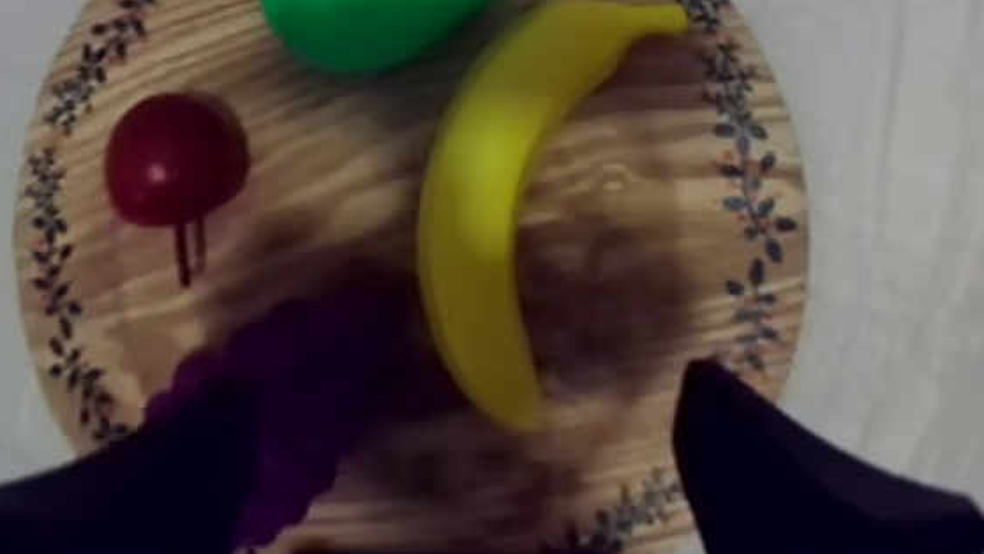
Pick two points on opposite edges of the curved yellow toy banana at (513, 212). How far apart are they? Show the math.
Actual span ~ 12.5 cm
Endpoints: (453, 374), (592, 1)
Span in the image = sqrt((592 - 453)**2 + (374 - 1)**2) = 398 px
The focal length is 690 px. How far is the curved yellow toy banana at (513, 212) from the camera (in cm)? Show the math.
Depth = focal length * actual span / span in the image = 690 * 12.5 / 398 = 21.7 cm
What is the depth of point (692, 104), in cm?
22.1
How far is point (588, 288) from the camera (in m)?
0.23
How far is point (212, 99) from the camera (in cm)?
22.9
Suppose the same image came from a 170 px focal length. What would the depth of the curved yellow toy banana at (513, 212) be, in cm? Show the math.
Depth = focal length * actual span / span in the image = 170 * 12.5 / 398 = 5.3 cm
